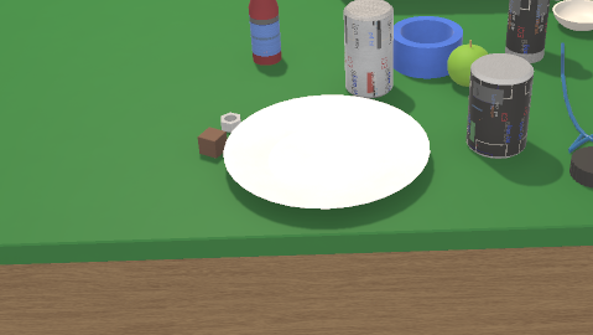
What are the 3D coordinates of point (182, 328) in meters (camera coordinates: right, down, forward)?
(-0.269, 0.378, 2.155)

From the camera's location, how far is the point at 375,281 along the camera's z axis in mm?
2254

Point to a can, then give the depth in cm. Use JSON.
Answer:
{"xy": [499, 104], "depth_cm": 106.0}

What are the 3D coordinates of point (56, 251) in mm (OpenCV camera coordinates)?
(-268, 93, 1022)

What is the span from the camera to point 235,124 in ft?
3.889

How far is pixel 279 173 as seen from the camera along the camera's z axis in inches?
43.27

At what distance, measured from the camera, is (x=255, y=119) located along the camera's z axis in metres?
1.177

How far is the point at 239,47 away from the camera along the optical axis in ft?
4.555

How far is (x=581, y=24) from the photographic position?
4.420 feet

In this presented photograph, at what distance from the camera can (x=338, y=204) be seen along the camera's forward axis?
40.09 inches

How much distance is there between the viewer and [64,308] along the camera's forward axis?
2.234m
